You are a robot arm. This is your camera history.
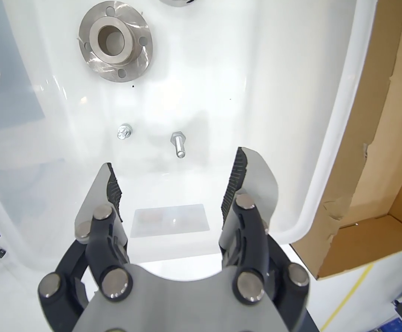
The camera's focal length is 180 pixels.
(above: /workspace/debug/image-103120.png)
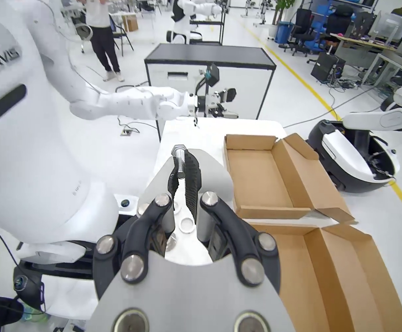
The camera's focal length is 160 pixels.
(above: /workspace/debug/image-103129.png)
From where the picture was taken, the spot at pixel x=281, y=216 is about 19 inches away.
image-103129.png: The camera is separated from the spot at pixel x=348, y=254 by 17 inches.
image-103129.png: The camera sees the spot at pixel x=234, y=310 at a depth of 2 inches.
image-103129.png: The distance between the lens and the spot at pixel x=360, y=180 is 48 inches.
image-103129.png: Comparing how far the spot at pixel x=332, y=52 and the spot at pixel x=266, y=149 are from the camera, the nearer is the spot at pixel x=266, y=149.
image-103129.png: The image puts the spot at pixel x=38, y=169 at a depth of 10 inches.
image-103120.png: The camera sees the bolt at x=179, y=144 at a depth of 7 inches.
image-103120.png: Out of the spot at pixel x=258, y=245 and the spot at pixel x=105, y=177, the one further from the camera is the spot at pixel x=105, y=177.
